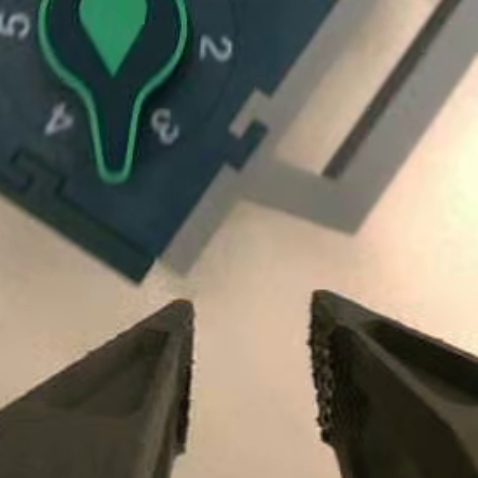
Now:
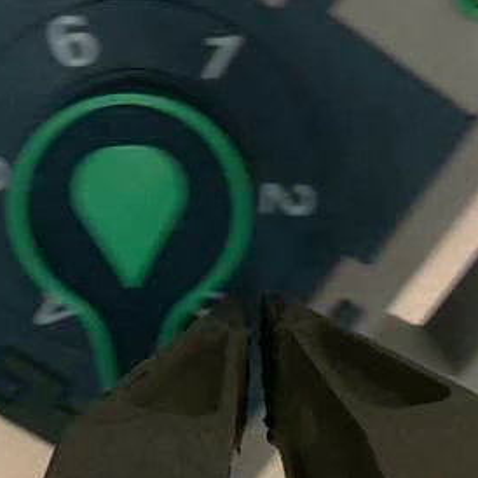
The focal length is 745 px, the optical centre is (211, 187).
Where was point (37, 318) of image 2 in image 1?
[46, 129]
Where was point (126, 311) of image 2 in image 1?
[108, 92]
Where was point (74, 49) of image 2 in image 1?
out of view
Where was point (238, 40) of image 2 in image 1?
out of view
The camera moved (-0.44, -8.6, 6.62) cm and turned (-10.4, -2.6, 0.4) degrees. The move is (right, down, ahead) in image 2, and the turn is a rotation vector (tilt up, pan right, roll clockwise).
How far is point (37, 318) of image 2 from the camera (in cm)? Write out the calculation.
Match in image 1: (46, 129)
Lens distortion: small
With the camera's turn undone = (46, 129) rotated by (10.4, 2.6, -0.4) degrees = (76, -8)
Disparity in y = -8 - 318 = -326 px
Pixels from centre = -8 - 187 = -195 px
Depth = (focal length × move down - pixels from centre × move ahead) / disparity = (745 × (-8.6) - (-195) × 6.62) / (-326) = (-6407 - (-1290.9)) / (-326) = -5116.1 / (-326) = 15.7 cm
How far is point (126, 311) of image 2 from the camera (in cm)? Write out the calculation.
Match in image 1: (108, 92)
Lens distortion: small
With the camera's turn undone = (108, 92) rotated by (10.4, 2.6, -0.4) degrees = (138, -49)
Disparity in y = -49 - 311 = -360 px
Pixels from centre = -49 - 187 = -236 px
Depth = (focal length × move down - pixels from centre × move ahead) / disparity = (745 × (-8.6) - (-236) × 6.62) / (-360) = (-6407 - (-1562.32)) / (-360) = -4844.68 / (-360) = 13.5 cm
